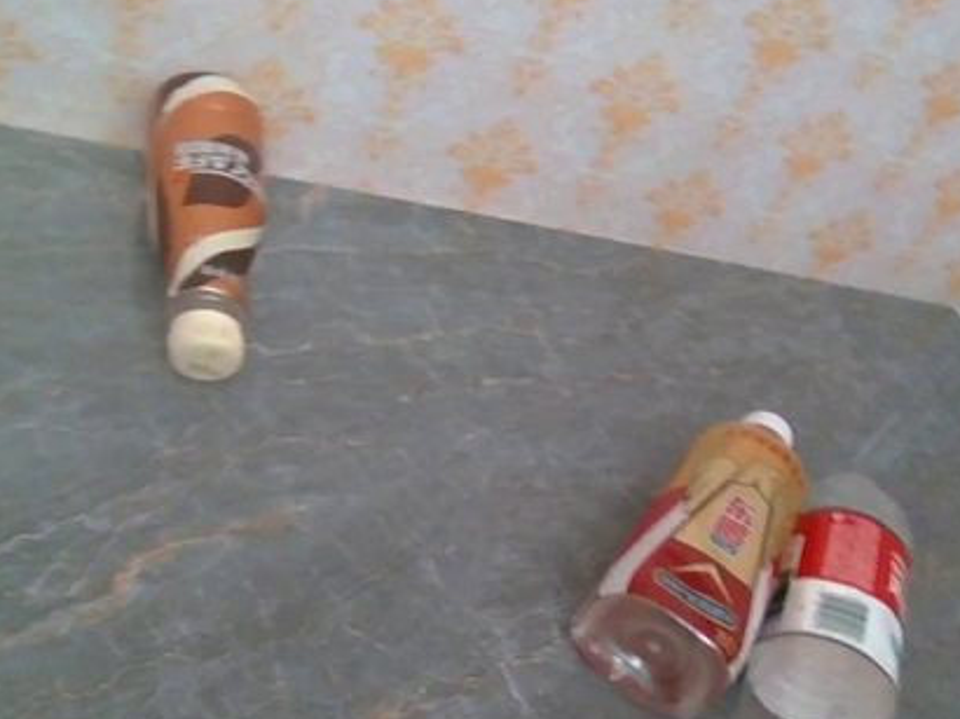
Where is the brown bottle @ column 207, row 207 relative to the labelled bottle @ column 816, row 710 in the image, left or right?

left

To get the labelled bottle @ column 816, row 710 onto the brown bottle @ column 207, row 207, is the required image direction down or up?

up

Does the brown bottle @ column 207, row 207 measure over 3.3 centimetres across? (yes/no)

yes

